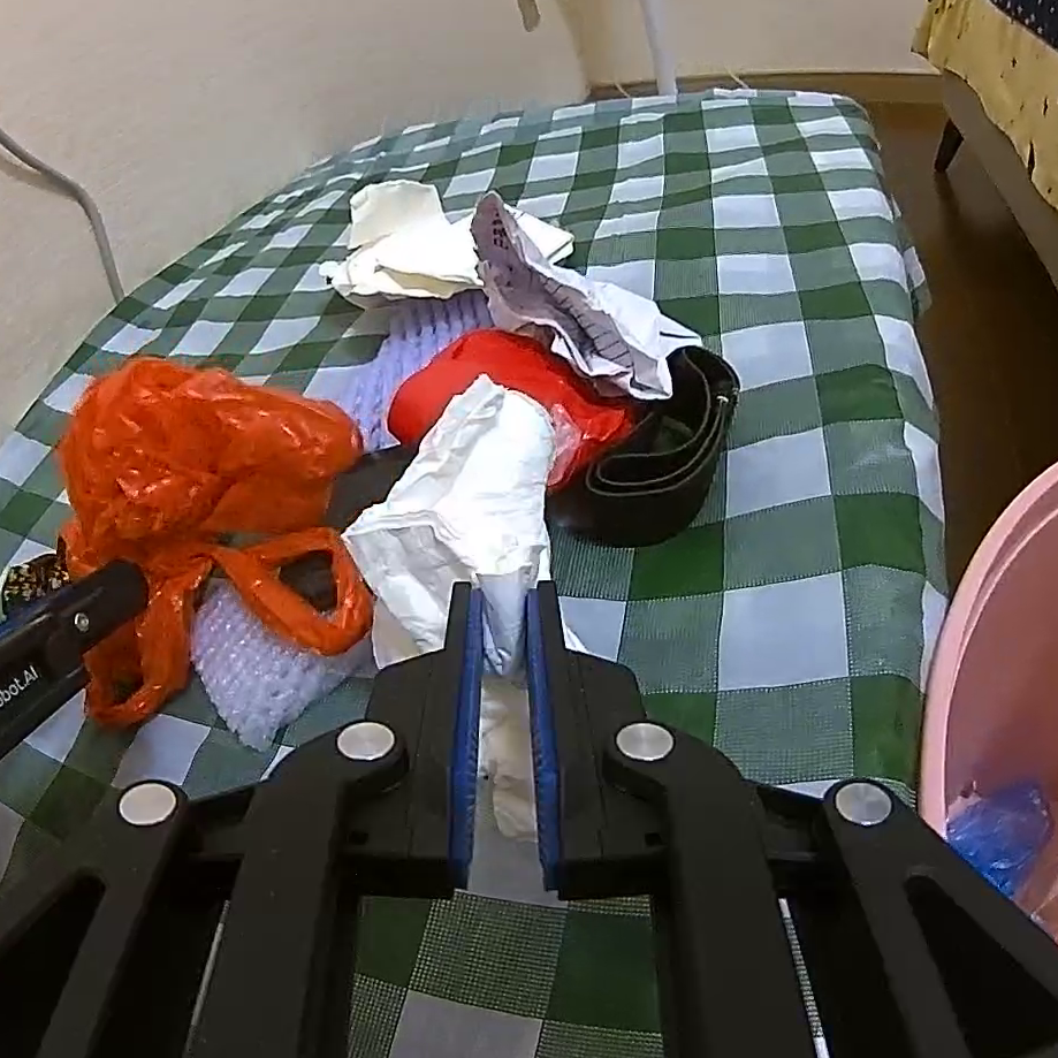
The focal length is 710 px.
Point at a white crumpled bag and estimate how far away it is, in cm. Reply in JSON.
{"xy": [466, 510], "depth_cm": 13.8}
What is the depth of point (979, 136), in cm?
70.1
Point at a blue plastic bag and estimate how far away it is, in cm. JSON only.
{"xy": [1003, 827], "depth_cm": 27.7}
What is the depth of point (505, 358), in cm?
22.0
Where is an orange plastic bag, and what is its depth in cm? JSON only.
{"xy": [192, 450], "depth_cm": 19.1}
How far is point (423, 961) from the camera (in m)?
0.127
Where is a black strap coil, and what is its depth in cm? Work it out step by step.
Pixel: (662, 464)
Edges: (632, 434), (708, 497)
Apparent size = sqrt((708 - 632)^2 + (497 - 434)^2) = 99 px
True size: about 2.9 cm
Depth = focal length * true size / apparent size = 710 * 2.9 / 99 = 20.8 cm
